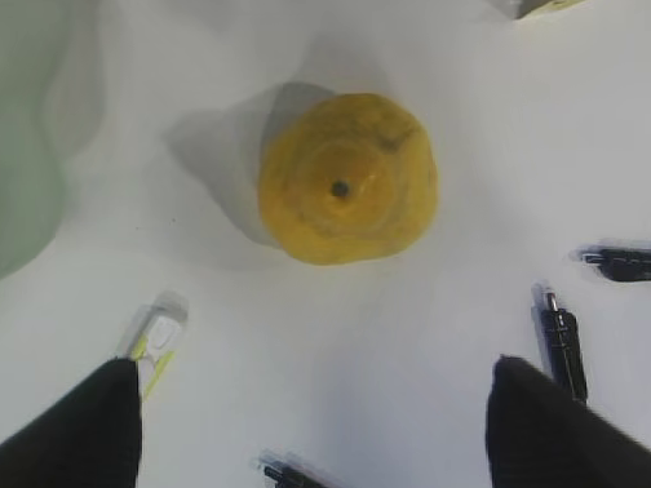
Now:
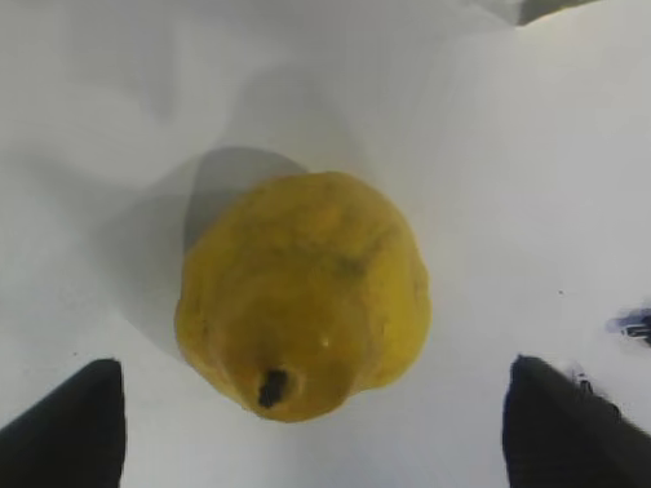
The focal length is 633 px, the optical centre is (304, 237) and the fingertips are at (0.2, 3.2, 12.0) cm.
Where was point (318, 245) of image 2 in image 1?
[367, 130]
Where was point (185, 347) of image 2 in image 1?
[267, 204]
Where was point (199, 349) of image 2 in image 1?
[278, 197]
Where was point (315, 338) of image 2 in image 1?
[366, 171]
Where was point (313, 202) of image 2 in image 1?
[364, 105]
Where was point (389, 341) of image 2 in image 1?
[409, 204]
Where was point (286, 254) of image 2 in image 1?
[346, 132]
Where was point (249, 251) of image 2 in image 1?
[320, 132]
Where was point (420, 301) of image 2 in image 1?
[431, 188]
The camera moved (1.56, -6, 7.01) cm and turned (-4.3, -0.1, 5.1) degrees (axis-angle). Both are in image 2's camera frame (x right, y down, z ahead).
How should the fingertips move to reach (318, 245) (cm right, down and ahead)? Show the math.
In image 1: (367, 130)
Lens distortion: small
With the camera's turn undone = (367, 130) rotated by (4.3, 0.1, -5.1) degrees = (357, 75)
Parallax in y = 75 − 245 = -170 px
Pixels from centre = 75 − 237 = -162 px
Depth = (focal length × move down − pixels from centre × move ahead) ÷ parallax = (633 × (-6) − (-162) × 7.01) ÷ (-170) = (-3798 − (-1135.62)) ÷ (-170) = -2662.38 ÷ (-170) = 15.7 cm
Right of the camera = (x − centre x) × depth ÷ focal length = (318 − 304) × 15.7 ÷ 633 = 0.3 cm
Down from the camera = (y − centre y) × depth ÷ focal length = (245 − 237) × 15.7 ÷ 633 = 0.2 cm
Offset = (right, down, depth) − fingertips = (0.3, 0.2, 15.7) − (0.2, 3.2, 12.0) = (0.1, -3.0, 3.7) cm
Is that point where the fingertips would close? no
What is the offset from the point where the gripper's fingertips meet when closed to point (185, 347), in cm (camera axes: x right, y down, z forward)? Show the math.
In image 1: (267, 204)
Lens distortion: small
With the camera's turn undone = (267, 204) rotated by (4.3, 0.1, -5.1) degrees = (263, 160)
Parallax in y = 160 − 347 = -187 px
Pixels from centre = 160 − 237 = -77 px
Depth = (focal length × move down − pixels from centre × move ahead) ÷ parallax = (633 × (-6) − (-77) × 7.01) ÷ (-187) = (-3798 − (-539.77)) ÷ (-187) = -3258.23 ÷ (-187) = 17.4 cm
Right of the camera = (x − centre x) × depth ÷ focal length = (185 − 304) × 17.4 ÷ 633 = -3.3 cm
Down from the camera = (y − centre y) × depth ÷ focal length = (347 − 237) × 17.4 ÷ 633 = 3.0 cm
Offset = (right, down, depth) − fingertips = (-3.3, 3.0, 17.4) − (0.2, 3.2, 12.0) = (-3.5, -0.2, 5.4) cm
Is that point where the fingertips would close? no
